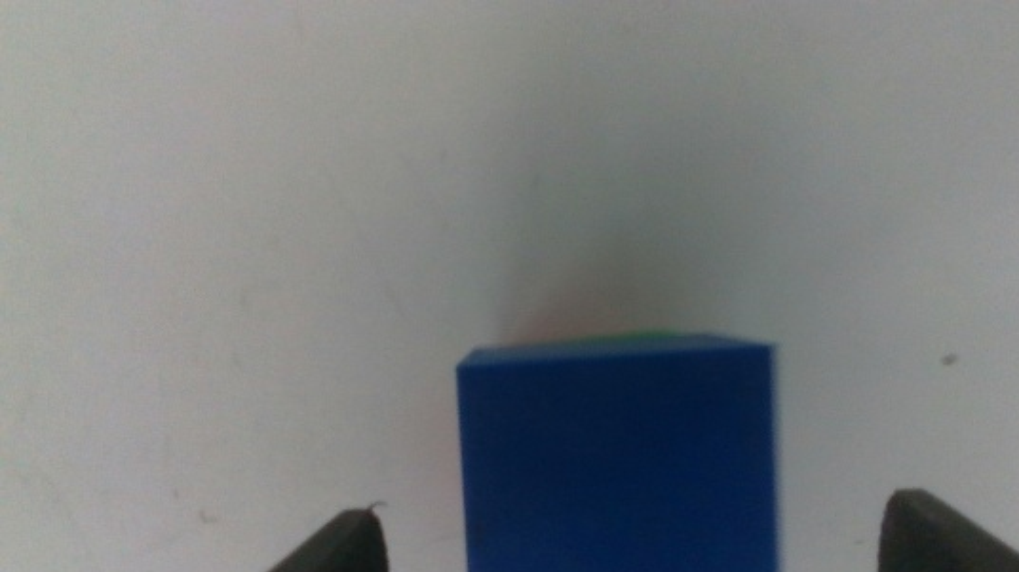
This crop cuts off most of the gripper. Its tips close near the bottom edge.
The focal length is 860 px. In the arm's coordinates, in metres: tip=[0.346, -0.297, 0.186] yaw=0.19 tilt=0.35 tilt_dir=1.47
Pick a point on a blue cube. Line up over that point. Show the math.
Blue cube: pixel (618, 424)
Spot straight below the gripper: (620, 501)
Gap right in the picture: about 0.000 m
Gap up in the picture: about 0.013 m
Picture right, in the arm's axes = (cos(yaw), sin(yaw)) = (cos(0.19), sin(0.19)) = (0.982, 0.189)
Picture up, in the arm's axes = (-sin(yaw), cos(yaw)) = (-0.189, 0.982)
Move = gap right * picture right + gap up * picture up = 0.000 * (0.982, 0.189) + 0.013 * (-0.189, 0.982) = (-0.002, 0.013) m
New position = tip + move = (0.346, -0.297) + (-0.002, 0.013) = (0.344, -0.284) m
Length of the move = sqrt((-0.002)^2 + 0.013^2) = 0.013 m
Lined up to begin with (within 0.02 m)? 0.013 < 0.02, so yes
